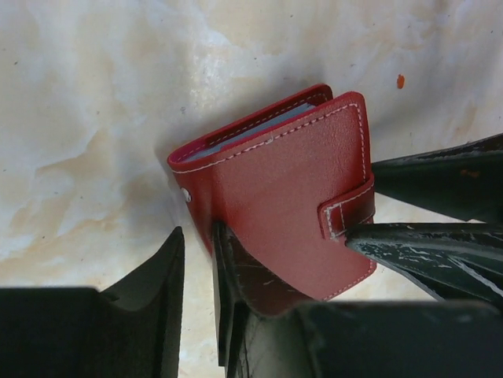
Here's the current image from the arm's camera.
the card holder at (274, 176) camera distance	134 mm
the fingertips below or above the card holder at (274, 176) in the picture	below
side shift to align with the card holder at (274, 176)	28 mm to the right
